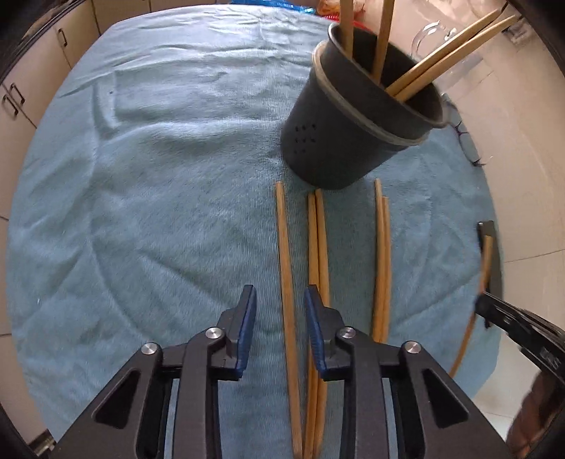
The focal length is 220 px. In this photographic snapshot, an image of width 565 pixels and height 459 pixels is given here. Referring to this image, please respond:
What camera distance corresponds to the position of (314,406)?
12.4 centimetres

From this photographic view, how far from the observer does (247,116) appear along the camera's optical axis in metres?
0.162

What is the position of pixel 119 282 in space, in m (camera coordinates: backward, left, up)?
(-0.114, 0.108, -0.032)

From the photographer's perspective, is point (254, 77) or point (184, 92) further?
point (254, 77)

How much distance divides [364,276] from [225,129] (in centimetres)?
15.8

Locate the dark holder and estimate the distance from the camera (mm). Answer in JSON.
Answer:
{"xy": [353, 134], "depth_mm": 98}

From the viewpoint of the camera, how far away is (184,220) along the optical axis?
13.4cm

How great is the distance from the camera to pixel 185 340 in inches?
4.67

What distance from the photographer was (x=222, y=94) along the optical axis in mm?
161

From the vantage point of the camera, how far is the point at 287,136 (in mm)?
144

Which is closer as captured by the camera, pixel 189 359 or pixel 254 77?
pixel 189 359

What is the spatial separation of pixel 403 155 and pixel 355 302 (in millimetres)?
166

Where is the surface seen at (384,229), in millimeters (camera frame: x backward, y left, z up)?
(-168, -87, 5)

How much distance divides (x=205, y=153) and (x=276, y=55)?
6.35 inches

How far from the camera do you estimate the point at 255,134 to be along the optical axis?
0.519 ft

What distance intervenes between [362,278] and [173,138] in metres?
0.183

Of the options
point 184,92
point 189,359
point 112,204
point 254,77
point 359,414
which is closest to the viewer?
point 359,414

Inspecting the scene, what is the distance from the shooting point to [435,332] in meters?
0.166
